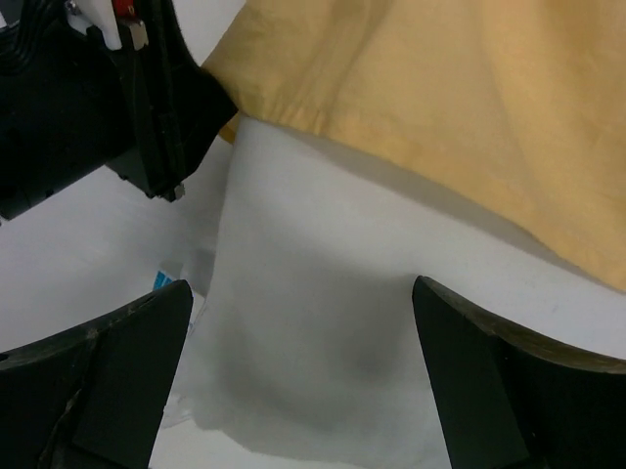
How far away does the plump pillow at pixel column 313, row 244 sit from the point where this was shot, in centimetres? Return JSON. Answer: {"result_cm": 15.0}
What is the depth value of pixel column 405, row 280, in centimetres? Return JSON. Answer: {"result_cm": 15.1}
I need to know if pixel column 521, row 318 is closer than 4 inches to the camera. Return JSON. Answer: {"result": false}
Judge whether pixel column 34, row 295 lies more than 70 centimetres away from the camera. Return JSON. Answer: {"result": false}
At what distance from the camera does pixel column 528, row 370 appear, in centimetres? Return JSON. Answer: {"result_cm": 7.0}
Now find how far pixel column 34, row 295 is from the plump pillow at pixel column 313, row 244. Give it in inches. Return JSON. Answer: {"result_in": 10.8}
